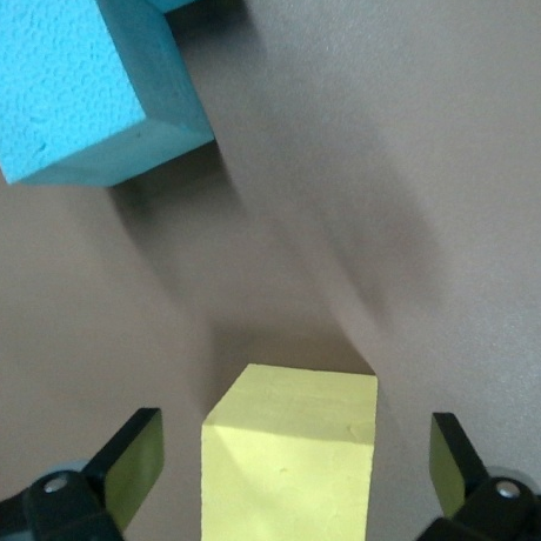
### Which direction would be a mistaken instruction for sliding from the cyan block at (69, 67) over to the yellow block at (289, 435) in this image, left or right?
left

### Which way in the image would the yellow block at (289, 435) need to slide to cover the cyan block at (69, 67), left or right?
left

